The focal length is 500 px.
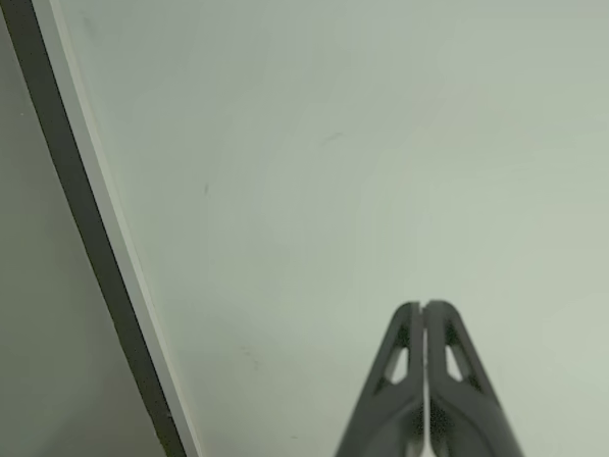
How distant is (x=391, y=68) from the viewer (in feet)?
1.921

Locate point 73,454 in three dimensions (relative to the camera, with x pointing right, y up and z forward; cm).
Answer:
(-32.4, -32.2, 75.5)

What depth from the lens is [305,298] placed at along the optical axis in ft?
2.473

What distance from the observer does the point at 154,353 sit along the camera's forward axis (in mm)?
848

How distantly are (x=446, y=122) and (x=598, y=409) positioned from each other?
53.9 cm

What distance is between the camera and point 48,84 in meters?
0.691

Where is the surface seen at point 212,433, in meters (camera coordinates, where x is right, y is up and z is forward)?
(-0.165, -0.373, 0.932)

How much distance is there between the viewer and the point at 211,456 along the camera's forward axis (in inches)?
37.88

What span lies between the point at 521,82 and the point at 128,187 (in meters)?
0.528

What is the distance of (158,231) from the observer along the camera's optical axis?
760 millimetres

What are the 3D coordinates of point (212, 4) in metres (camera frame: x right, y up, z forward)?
(-0.097, 0.248, 0.608)

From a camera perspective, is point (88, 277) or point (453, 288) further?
point (88, 277)

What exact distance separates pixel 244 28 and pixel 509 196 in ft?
1.224

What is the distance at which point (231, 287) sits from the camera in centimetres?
77.6

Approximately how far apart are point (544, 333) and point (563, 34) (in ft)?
1.351

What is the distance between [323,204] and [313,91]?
0.145 meters

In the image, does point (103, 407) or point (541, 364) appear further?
point (103, 407)

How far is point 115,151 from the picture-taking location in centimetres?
72.0

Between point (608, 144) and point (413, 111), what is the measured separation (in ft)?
0.791

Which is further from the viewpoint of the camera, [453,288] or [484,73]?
[453,288]

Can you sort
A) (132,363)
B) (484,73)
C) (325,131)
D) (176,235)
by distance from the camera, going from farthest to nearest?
(132,363) > (176,235) > (325,131) > (484,73)

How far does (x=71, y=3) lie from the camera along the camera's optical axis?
64.7 centimetres

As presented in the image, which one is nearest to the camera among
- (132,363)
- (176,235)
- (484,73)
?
(484,73)
